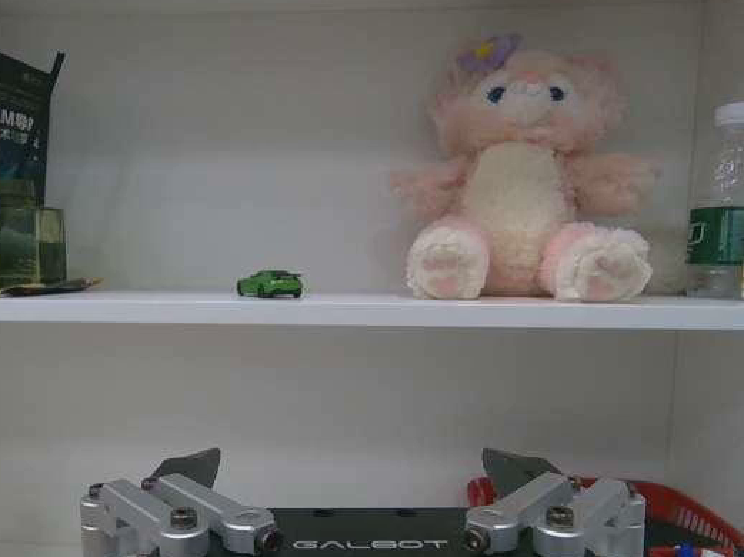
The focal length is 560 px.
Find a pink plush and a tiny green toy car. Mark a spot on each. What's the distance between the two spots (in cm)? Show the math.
Pink plush: pixel (523, 116), depth: about 53.7 cm
Tiny green toy car: pixel (269, 283), depth: about 48.7 cm
Difference across the image: about 29.1 cm
Depth difference = 53.7 - 48.7 = 5.0 cm
Distance = sqrt(difference across the image^2 + depth difference^2) = sqrt(29.1^2 + 5.0^2) = 29.5 cm
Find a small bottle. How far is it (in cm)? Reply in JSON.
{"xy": [736, 179], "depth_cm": 50.8}
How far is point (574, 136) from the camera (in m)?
0.54
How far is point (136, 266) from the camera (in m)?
0.70
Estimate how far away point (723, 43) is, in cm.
58.7
